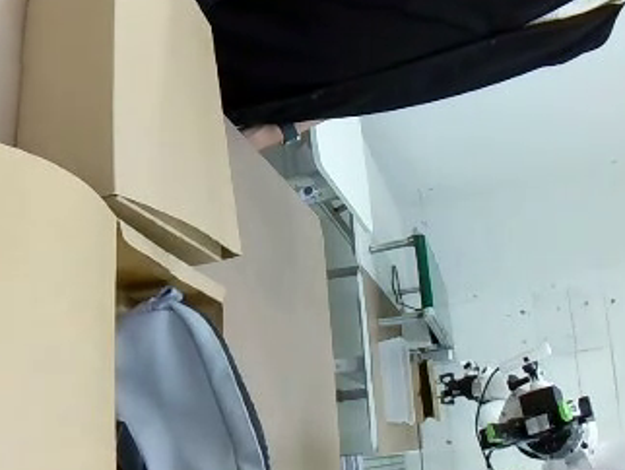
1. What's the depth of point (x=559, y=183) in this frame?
360.4 centimetres.
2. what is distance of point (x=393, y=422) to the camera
230.9 centimetres.
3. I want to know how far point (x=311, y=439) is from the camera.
106.1 centimetres.
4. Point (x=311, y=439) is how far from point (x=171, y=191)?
66.2 centimetres.
